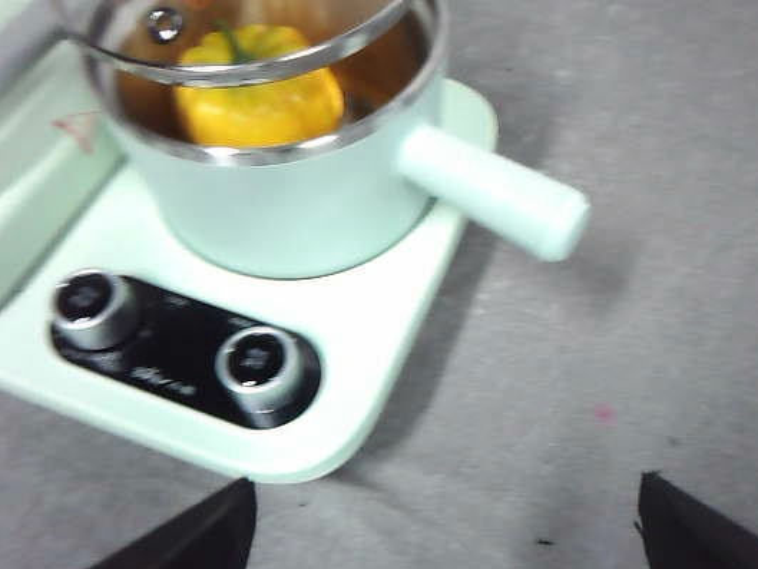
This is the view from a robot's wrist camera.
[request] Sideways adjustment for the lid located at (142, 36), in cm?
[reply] That's 14.4 centimeters to the left.
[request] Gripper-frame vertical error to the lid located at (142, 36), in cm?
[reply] You'd move 9.6 centimeters up.
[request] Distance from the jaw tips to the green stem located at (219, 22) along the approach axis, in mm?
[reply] 264 millimeters ahead.
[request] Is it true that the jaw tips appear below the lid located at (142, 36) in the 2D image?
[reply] Yes.
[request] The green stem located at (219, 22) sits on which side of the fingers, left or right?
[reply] Confirmed: left.
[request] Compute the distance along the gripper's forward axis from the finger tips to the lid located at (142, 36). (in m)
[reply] 0.235 meters or so.
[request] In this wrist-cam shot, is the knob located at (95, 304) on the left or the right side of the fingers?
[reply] left
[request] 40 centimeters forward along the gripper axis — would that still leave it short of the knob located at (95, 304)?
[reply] No.
